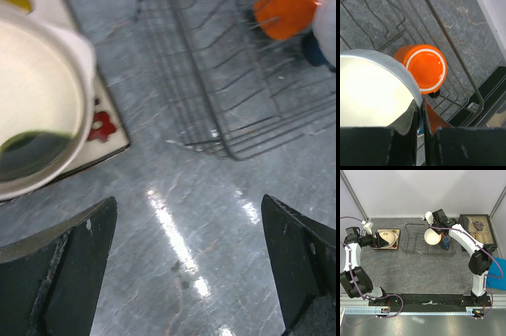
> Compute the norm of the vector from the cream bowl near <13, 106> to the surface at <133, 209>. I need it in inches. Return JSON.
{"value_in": 6.3}
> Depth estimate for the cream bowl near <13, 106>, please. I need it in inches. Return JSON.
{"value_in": 10.5}
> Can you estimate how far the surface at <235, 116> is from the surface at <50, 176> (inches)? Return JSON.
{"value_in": 10.8}
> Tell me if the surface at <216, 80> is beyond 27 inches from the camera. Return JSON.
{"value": false}
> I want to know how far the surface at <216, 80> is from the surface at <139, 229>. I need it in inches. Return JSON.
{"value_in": 9.5}
